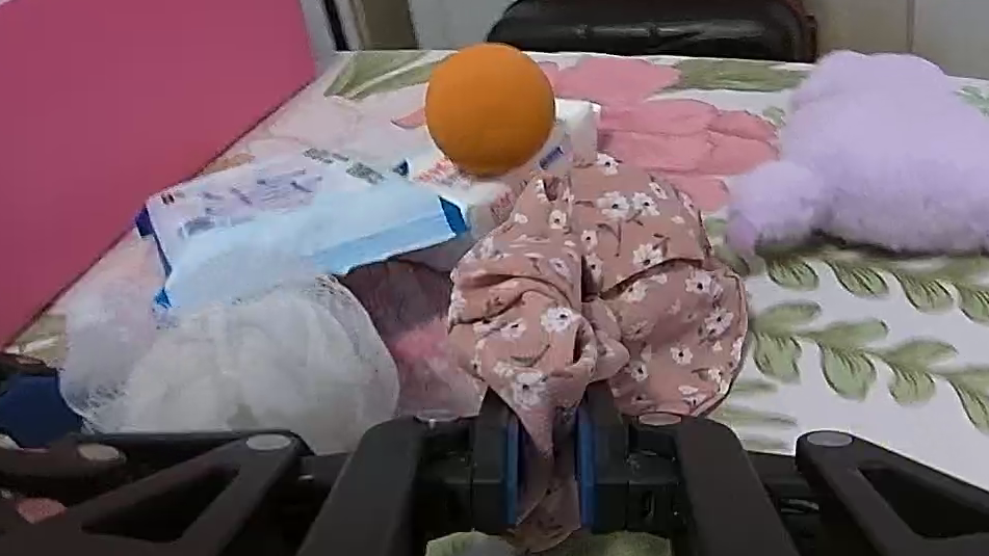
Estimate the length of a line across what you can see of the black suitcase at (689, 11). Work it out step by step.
True size ≈ 33.9 cm
Edge pixels: (511, 5), (810, 16)
Size in the image = sqrt((810 - 511)^2 + (16 - 5)^2) = 299 px
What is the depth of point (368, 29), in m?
1.286
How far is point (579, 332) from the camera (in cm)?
12.7
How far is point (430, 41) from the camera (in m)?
1.121
